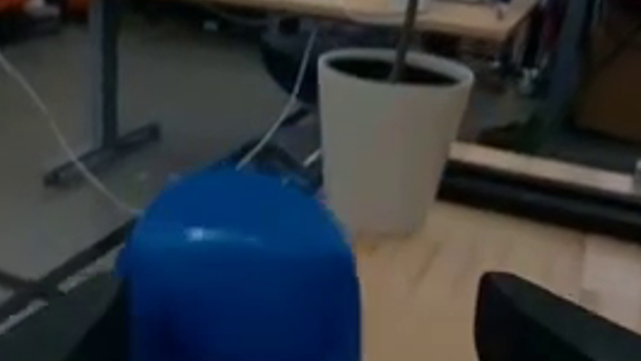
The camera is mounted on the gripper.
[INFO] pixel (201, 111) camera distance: 382.4 cm
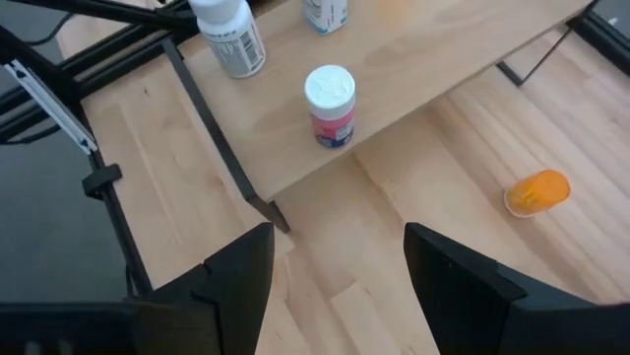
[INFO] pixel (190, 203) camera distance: 46.5 cm
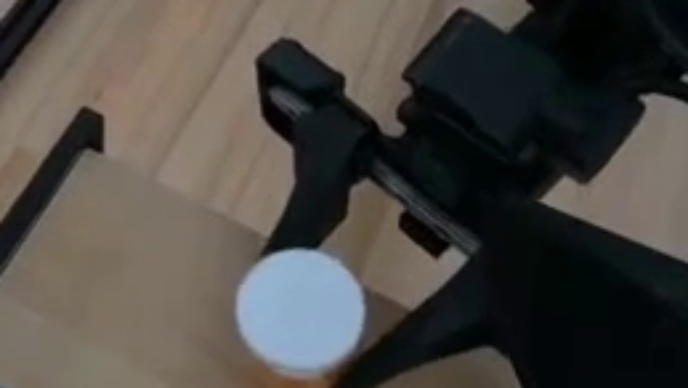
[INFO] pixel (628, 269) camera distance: 9.2 cm
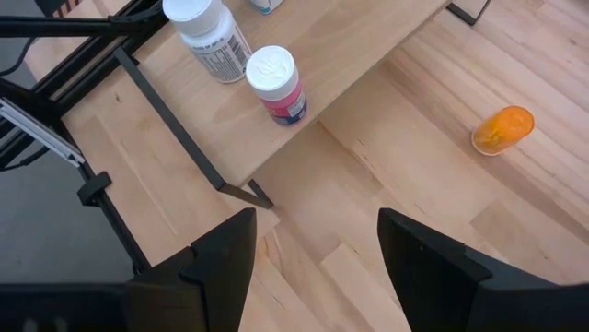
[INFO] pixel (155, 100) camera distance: 29.3 cm
